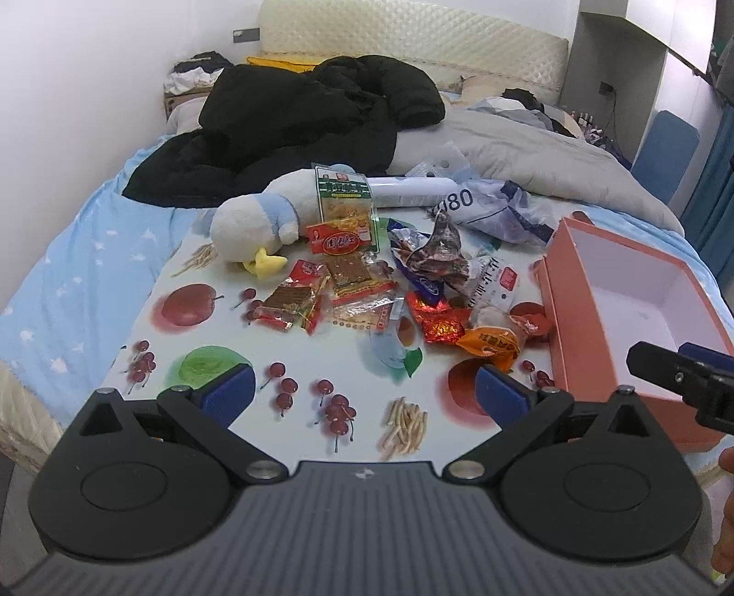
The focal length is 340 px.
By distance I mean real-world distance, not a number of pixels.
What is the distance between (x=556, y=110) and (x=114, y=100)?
7.094 ft

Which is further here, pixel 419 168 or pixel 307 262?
pixel 419 168

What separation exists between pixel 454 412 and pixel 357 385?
0.377 feet

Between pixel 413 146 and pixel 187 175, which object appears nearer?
pixel 187 175

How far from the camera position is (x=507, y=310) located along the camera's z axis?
474 mm

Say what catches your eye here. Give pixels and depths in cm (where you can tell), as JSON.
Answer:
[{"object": "plush toy", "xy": [257, 219], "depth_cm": 44.5}, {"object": "fruit-print cloth", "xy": [220, 366]}]

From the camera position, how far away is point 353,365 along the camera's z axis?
400 millimetres

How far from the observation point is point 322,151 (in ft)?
2.220

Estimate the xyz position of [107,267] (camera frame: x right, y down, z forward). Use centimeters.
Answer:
(-46.2, -3.8, 48.2)

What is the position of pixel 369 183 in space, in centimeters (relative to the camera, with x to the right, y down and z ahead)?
(0.5, -17.9, 56.9)

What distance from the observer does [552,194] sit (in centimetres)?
78.2

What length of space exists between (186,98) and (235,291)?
1594 mm

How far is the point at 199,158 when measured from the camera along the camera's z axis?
65.8cm

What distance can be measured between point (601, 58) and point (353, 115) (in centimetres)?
198.9

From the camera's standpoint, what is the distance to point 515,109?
117.9 centimetres

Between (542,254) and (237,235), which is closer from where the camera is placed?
(237,235)

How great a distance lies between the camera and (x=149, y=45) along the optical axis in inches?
44.28

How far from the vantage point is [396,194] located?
2.090 ft
